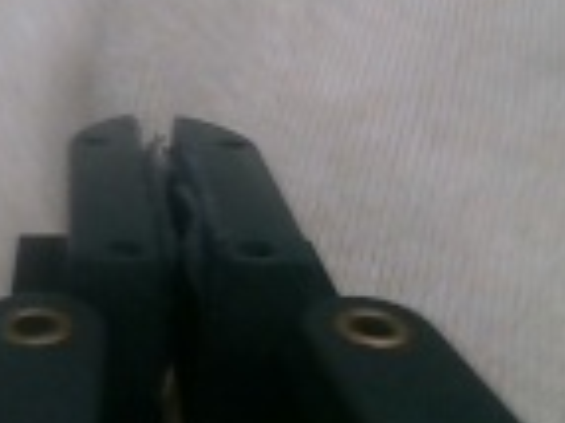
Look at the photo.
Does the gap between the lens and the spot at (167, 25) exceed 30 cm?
nope
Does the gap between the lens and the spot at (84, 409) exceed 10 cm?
nope
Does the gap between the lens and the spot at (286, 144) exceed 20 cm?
nope
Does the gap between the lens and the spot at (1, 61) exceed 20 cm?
nope
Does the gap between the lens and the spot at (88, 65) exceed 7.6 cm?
yep
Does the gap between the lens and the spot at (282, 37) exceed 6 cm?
yep
